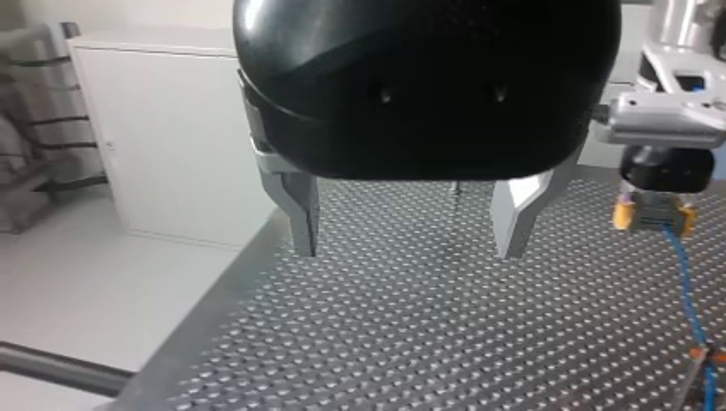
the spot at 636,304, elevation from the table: 0.00 metres
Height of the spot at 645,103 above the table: 0.27 metres
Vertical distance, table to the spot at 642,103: 0.27 metres
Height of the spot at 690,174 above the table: 0.20 metres
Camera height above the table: 0.39 metres
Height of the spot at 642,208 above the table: 0.15 metres
